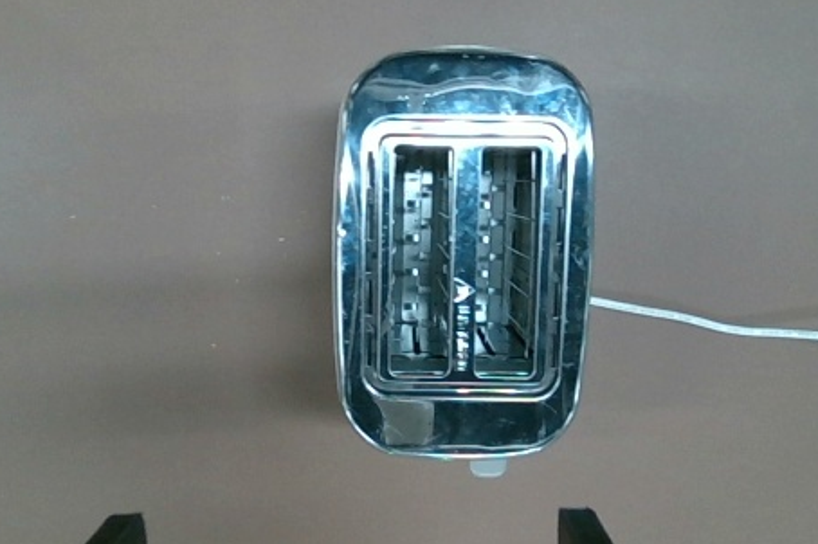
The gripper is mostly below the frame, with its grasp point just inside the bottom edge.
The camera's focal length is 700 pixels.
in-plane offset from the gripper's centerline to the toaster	5.5 cm right / 2.6 cm up.
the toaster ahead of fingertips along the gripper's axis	25.5 cm.
